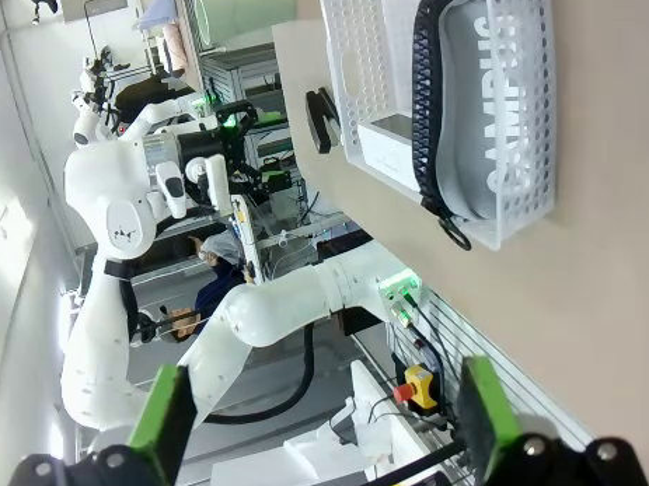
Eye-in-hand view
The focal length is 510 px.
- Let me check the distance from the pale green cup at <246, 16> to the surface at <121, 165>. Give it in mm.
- The distance of the pale green cup at <246, 16> from the surface at <121, 165> is about 320 millimeters.
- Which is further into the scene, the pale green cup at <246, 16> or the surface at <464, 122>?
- Looking at the pale green cup at <246, 16> and the surface at <464, 122>, the one further back is the pale green cup at <246, 16>.
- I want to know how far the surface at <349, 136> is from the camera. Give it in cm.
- Relative to the camera, the surface at <349, 136> sits at a depth of 61.0 centimeters.
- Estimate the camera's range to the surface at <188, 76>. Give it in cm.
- The depth of the surface at <188, 76> is 210.3 centimeters.
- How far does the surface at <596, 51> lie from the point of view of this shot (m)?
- From the viewpoint of this photo, the surface at <596, 51> is 0.307 meters away.
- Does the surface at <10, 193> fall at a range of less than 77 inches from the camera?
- no
